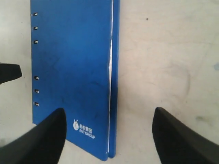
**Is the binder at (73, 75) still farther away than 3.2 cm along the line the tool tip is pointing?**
yes

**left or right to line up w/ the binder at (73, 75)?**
left

